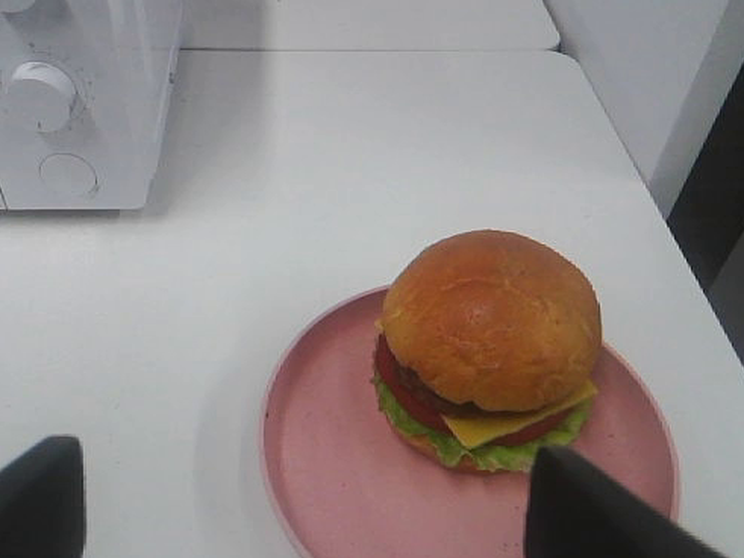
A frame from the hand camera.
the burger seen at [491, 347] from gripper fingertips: 9.2 inches
